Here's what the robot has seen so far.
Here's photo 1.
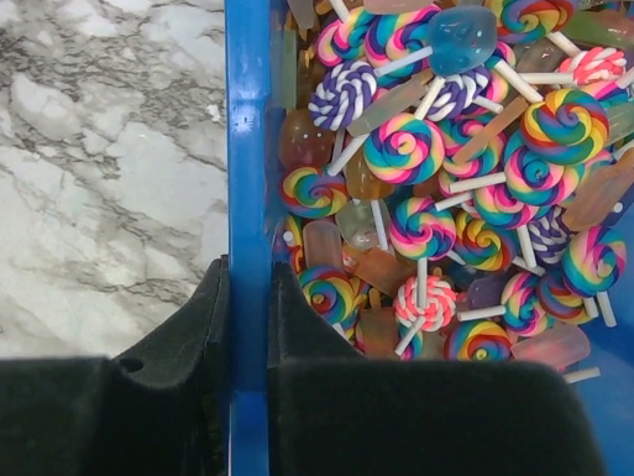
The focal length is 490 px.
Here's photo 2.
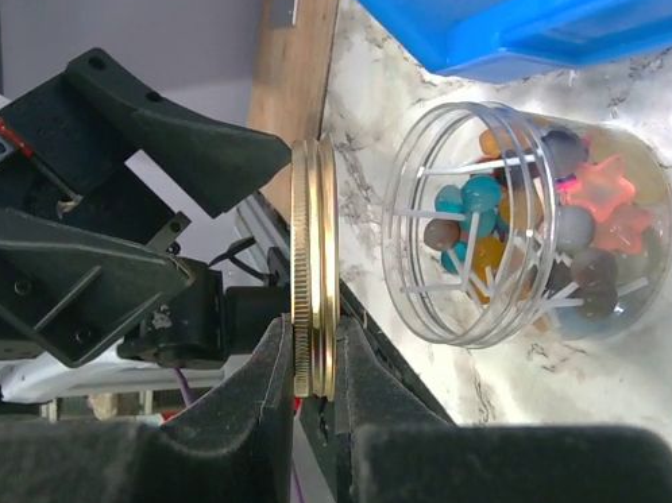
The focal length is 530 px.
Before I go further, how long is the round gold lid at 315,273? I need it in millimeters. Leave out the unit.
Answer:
70
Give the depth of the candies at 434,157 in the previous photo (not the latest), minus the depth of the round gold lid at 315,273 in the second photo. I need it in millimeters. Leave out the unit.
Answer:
29
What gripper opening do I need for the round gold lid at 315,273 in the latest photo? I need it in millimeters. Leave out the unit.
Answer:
12
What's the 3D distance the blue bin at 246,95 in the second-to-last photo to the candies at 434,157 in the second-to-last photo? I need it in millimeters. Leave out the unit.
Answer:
74
